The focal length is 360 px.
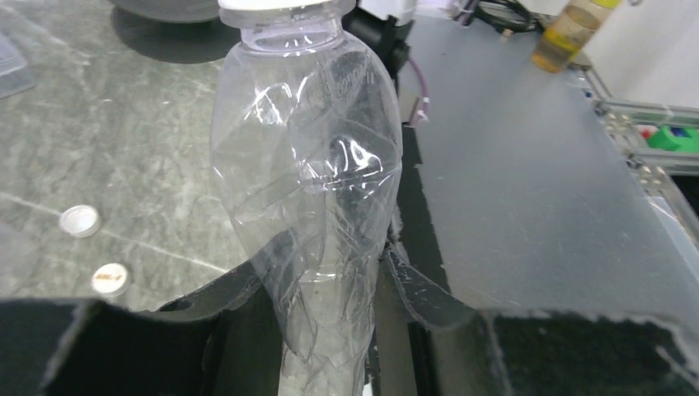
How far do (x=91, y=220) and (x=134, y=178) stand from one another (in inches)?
2.63

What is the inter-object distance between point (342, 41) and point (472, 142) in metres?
0.488

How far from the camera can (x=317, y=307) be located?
0.108m

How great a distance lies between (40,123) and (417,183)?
18.04 inches

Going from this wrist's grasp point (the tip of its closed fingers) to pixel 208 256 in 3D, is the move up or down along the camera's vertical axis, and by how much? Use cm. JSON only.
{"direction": "down", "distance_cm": 4.1}

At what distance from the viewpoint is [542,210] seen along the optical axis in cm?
49.7

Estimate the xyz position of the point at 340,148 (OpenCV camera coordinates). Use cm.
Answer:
(-0.2, -1.4, 9.3)

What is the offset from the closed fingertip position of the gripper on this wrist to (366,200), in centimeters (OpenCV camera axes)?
(1.1, -1.8, -4.7)

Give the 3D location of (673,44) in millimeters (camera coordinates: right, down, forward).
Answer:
(1180, -563, 1281)

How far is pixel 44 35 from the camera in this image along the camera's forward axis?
0.477m

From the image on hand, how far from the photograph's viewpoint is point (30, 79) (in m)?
0.424

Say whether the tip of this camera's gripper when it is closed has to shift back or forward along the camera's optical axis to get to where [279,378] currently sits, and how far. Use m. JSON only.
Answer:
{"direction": "back", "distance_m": 0.033}

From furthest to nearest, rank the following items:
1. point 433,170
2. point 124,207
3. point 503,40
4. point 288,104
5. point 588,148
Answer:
point 503,40 > point 588,148 > point 433,170 > point 124,207 > point 288,104

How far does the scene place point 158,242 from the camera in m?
0.366

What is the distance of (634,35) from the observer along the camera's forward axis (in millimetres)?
1322

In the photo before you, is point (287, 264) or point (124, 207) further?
point (124, 207)

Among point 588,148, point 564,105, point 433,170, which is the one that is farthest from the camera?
point 564,105

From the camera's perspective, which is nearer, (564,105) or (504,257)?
(504,257)

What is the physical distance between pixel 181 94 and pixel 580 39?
2.266ft

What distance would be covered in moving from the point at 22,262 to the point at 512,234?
53.7 centimetres

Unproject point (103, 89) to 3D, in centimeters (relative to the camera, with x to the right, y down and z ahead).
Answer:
(-31.4, -14.2, 45.1)

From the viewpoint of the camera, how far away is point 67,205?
366 mm

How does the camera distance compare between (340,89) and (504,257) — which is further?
(504,257)

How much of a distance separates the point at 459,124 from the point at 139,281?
0.472 meters

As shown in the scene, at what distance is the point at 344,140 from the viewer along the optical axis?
0.094 metres

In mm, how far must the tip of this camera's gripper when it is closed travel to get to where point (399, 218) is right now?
297

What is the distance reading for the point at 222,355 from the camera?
0.207 ft
